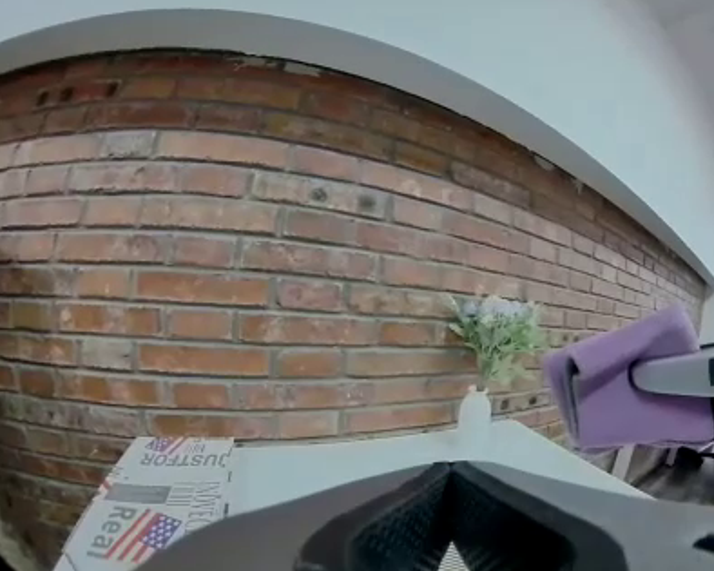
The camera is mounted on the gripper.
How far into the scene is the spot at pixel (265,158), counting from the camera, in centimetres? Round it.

48cm, roughly.

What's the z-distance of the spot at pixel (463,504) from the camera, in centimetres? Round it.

Close to 8cm.

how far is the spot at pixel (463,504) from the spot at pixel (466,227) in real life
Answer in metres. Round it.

Estimated: 0.56m.

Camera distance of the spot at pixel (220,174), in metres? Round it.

About 0.47m from the camera.

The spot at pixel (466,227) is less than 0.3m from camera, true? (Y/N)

N

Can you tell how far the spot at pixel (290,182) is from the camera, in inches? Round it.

19in from the camera.

